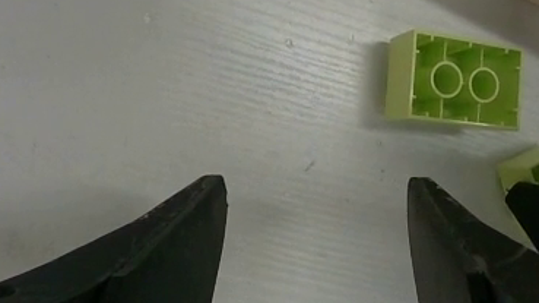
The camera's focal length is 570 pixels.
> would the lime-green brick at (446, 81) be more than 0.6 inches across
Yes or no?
Yes.
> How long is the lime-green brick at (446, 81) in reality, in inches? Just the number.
2.0
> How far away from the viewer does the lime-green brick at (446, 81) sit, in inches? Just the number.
8.3
